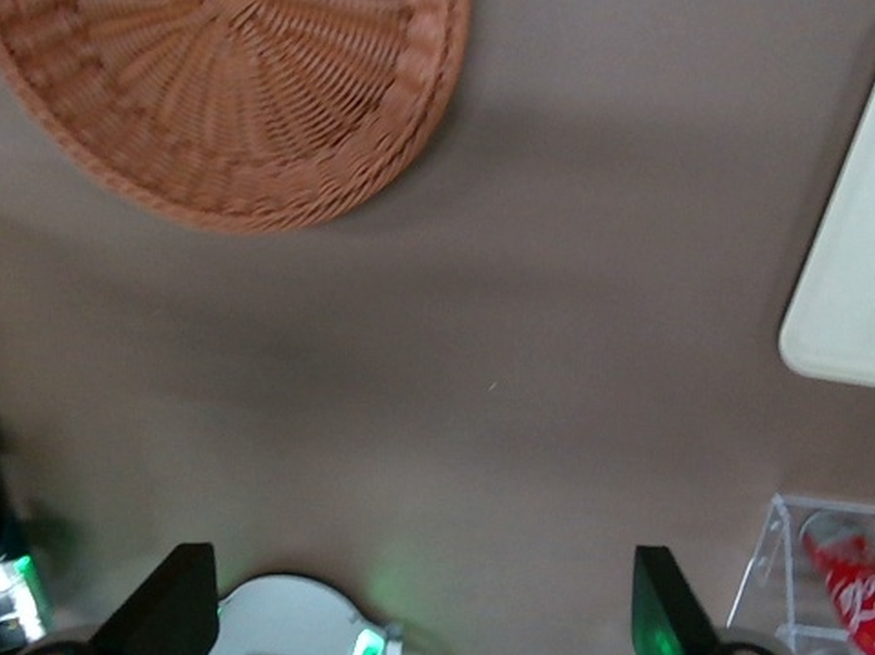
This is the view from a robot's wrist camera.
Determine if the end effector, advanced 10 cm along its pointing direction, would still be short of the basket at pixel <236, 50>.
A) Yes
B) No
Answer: A)
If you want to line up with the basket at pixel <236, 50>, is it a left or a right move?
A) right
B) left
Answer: B)
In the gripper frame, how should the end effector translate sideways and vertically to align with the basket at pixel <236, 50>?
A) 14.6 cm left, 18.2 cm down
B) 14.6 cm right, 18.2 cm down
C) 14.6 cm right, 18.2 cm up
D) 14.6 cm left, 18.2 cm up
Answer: D)
